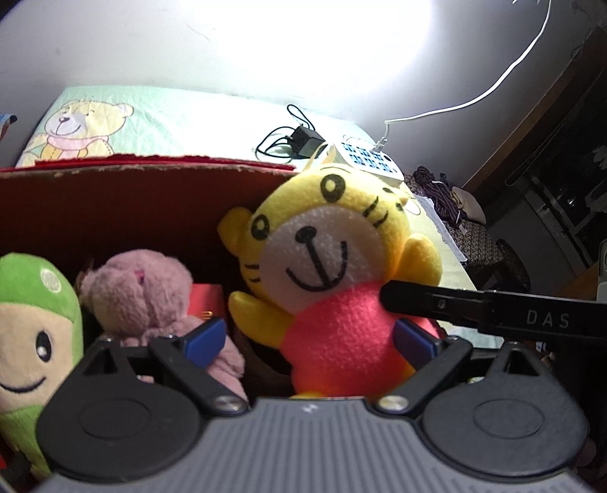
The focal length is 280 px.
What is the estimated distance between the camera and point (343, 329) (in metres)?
0.144

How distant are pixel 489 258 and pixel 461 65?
2.552ft

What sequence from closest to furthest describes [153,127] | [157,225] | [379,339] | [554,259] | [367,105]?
1. [379,339]
2. [157,225]
3. [153,127]
4. [367,105]
5. [554,259]

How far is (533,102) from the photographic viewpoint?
3.030 ft

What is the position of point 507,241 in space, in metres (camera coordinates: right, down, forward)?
(1.835, -0.101, 2.203)

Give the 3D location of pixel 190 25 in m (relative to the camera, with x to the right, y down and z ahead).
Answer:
(-0.225, -0.417, 0.355)

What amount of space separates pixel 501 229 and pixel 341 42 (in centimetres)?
244.7

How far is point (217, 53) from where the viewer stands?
433 millimetres

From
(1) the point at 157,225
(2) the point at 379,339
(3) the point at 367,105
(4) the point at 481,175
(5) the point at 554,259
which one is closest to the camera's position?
(2) the point at 379,339

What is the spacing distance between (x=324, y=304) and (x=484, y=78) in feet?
3.502

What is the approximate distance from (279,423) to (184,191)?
155 mm

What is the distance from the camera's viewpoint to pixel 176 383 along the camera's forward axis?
0.217 ft

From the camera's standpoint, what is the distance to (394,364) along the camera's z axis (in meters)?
0.134

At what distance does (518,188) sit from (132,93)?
8.722ft

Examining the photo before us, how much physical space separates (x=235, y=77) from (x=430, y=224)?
0.529 m

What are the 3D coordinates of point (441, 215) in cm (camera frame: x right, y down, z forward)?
(47.3, -13.3, 95.7)

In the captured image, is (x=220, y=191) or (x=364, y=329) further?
(x=220, y=191)

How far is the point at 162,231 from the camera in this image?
0.587ft

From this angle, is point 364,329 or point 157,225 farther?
point 157,225

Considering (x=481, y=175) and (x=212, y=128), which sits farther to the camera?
(x=481, y=175)

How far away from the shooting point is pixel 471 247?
0.983 metres

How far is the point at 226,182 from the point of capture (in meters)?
0.178

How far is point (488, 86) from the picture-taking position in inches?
30.51
